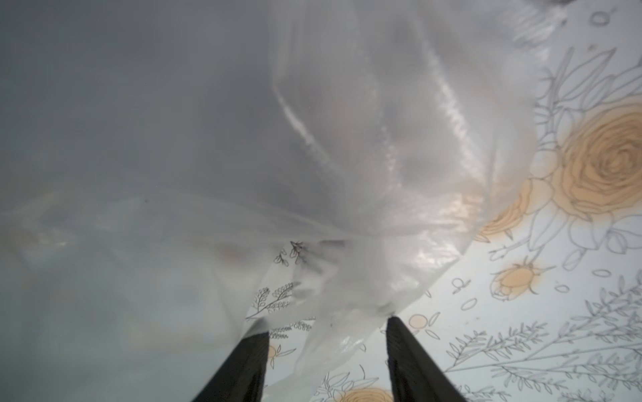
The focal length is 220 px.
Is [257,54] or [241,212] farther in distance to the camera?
[241,212]

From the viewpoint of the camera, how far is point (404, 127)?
0.085 metres

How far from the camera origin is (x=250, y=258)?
11.3 centimetres

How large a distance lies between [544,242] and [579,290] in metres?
0.031

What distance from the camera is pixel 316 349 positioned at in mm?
129

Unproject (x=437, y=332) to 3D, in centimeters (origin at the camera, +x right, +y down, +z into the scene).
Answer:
(5.9, 6.5, 11.7)

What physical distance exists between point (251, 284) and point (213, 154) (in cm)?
6.4

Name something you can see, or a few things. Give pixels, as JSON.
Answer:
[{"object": "clear bag", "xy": [382, 139]}]

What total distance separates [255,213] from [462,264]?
97mm

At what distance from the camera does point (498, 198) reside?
0.091m

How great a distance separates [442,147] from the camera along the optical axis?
0.282ft

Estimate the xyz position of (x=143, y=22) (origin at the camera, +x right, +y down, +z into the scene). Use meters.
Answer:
(-0.066, -0.060, 0.082)

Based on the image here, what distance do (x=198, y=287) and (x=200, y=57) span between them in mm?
101

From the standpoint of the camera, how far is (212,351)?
13.3cm

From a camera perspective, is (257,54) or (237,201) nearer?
(257,54)

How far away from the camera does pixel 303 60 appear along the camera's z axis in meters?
0.081

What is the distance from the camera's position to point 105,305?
0.126m

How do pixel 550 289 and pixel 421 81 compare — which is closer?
pixel 421 81
